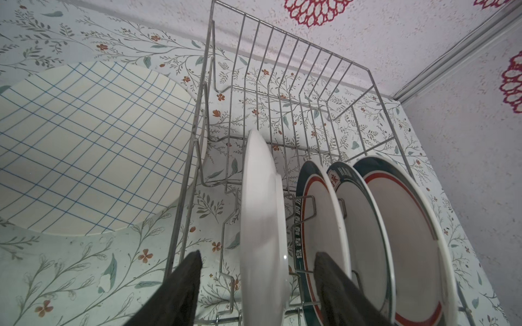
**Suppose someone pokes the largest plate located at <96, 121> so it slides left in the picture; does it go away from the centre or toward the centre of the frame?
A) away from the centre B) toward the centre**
A

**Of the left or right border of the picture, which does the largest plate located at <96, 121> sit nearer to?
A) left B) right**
A

